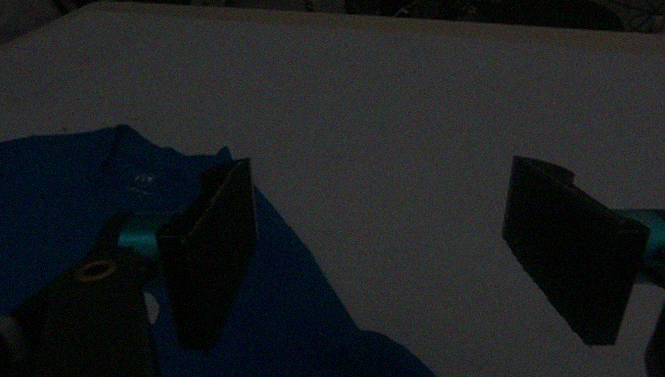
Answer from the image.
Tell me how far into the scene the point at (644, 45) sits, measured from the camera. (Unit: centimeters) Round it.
32 cm

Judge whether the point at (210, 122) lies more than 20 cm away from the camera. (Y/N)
Y

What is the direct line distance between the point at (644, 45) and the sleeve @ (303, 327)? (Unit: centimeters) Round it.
36 cm

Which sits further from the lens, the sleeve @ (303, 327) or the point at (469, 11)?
the point at (469, 11)

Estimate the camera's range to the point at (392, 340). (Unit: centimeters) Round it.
18 cm

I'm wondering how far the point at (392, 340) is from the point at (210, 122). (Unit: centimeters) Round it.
25 cm

